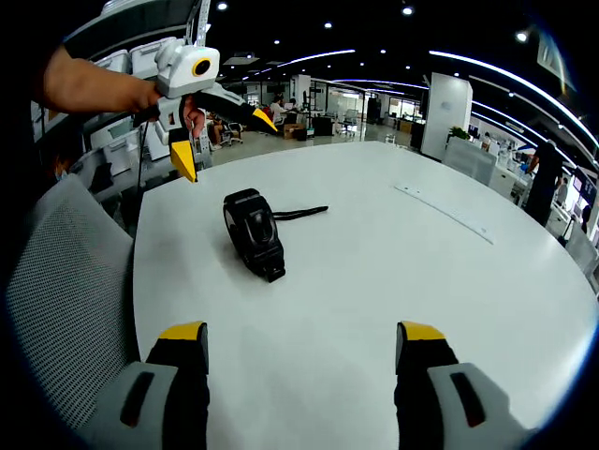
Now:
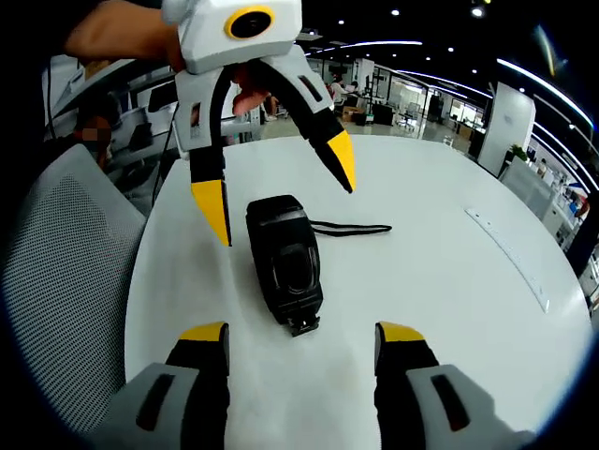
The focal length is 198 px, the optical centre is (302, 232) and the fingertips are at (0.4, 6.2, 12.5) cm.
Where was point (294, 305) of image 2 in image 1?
[264, 255]
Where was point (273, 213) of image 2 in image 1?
[243, 197]
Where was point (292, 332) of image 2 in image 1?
[267, 278]
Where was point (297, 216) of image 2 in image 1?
[258, 195]
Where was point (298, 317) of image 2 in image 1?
[270, 266]
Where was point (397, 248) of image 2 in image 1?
[341, 223]
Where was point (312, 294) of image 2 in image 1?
[275, 246]
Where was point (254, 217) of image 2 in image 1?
[230, 201]
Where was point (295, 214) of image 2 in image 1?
[257, 195]
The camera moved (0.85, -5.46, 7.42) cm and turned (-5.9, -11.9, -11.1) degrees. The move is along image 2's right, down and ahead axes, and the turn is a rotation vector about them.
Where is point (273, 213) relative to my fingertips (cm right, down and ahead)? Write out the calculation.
Match in image 1: (243, 197)
Lens distortion: small
Without the rotation = (243, 197) rotated by (5.9, 11.9, 11.1) degrees = (294, 170)
Disparity in y = 170 − 213 = -43 px
Pixels from centre = 170 − 232 = -62 px
Depth = (focal length × move down − pixels from centre × move ahead) ÷ disparity = (198 × (-5.46) − (-62) × 7.42) ÷ (-43) = (-1081.08 − (-460.04)) ÷ (-43) = -621.04 ÷ (-43) = 14.4 cm
Right of the camera = (x − centre x) × depth ÷ focal length = (273 − 302) × 14.4 ÷ 198 = -2.1 cm
Down from the camera = (y − centre y) × depth ÷ focal length = (213 − 232) × 14.4 ÷ 198 = -1.4 cm
Offset = (right, down, depth) − fingertips = (-2.1, -1.4, 14.4) − (0.4, 6.2, 12.5) = (-2.5, -7.6, 1.9) cm
If I closed now, would that point be between the fingertips? no
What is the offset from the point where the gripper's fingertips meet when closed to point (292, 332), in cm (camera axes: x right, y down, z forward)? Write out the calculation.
Match in image 1: (267, 278)
Lens distortion: too large to triangulate
Depth by eye ≈ 14.4 cm
Right of the camera ≈ -0.8 cm
Down from the camera ≈ 8.0 cm
Offset = (right, down, depth) − fingertips = (-0.8, 8.0, 14.4) − (0.4, 6.2, 12.5) = (-1.2, 1.8, 1.9) cm
If I closed now, would that point be between the fingertips? no
